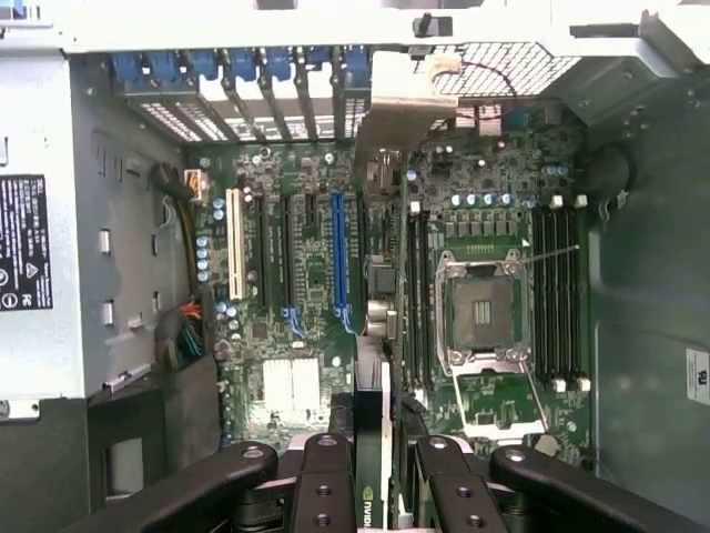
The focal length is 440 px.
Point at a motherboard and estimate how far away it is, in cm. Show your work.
Position in the image: (304, 239)
Opposite edges: (214, 306), (586, 293)
Span in the image = sqrt((586 - 214)^2 + (306 - 293)^2) = 372 px
Physical span: about 30.3 cm
Distance from the camera = focal length * physical span / span in the image = 440 * 30.3 / 372 = 35.8 cm
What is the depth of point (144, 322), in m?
0.276
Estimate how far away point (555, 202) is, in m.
0.339
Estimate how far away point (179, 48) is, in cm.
20.1
